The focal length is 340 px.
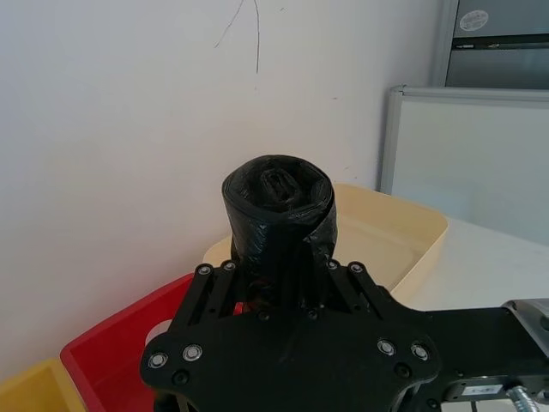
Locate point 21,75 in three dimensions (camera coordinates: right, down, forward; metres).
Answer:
(-0.242, -0.128, 0.320)

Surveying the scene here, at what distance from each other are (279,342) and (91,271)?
402 mm

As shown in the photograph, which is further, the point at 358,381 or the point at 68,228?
the point at 68,228

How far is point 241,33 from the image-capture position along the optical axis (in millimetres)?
475

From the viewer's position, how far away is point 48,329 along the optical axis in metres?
0.409

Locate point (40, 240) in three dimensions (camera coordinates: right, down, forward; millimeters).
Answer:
(-262, 34, 375)

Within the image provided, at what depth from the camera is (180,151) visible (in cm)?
46.5

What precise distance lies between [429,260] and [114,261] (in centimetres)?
45.0

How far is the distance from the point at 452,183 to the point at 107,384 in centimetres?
74.1

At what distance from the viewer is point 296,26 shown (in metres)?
0.542

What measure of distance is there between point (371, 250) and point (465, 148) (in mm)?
316

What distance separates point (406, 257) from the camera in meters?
0.585

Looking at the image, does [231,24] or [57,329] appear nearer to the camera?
[57,329]

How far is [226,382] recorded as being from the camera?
9.0 cm

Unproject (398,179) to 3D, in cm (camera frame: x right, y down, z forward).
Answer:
(30.8, -7.5, 84.3)

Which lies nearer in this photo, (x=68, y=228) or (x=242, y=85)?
(x=68, y=228)

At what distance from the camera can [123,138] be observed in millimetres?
405

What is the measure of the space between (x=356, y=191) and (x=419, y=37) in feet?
1.543

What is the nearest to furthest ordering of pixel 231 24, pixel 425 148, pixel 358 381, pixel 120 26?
pixel 358 381 < pixel 120 26 < pixel 231 24 < pixel 425 148

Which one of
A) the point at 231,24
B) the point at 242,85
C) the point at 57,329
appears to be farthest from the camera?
the point at 242,85

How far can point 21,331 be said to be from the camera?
0.388 meters

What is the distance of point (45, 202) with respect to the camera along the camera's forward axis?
36.7cm

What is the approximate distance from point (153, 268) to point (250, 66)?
33.0cm
